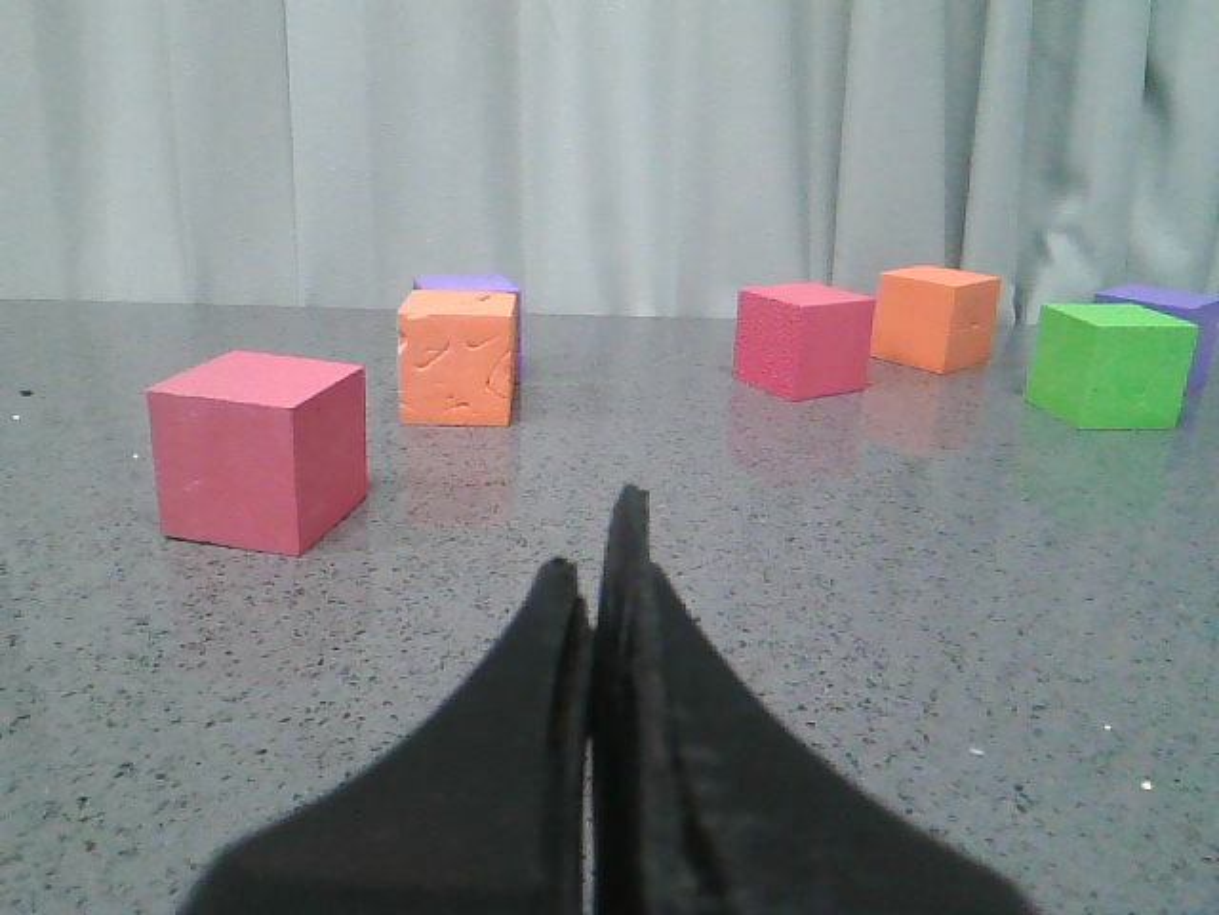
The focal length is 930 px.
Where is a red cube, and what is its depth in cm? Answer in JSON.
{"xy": [259, 456], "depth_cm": 35.3}
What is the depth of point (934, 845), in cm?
6.2
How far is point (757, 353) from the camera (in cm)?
59.8
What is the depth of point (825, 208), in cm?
77.6
